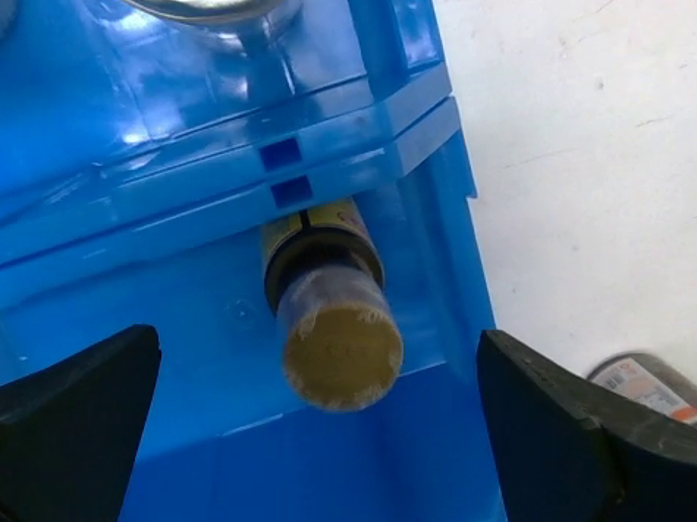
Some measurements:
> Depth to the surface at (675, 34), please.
About 11 inches.
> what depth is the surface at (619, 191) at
Estimated at 12 inches.
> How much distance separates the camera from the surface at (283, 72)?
It's about 10 inches away.
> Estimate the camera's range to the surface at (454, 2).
10 inches or so.
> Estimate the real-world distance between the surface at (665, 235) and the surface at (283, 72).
Roughly 8 inches in a straight line.
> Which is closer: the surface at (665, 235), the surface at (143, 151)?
The closer one is the surface at (143, 151).
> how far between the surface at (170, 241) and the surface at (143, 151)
About 4 inches, straight-line.
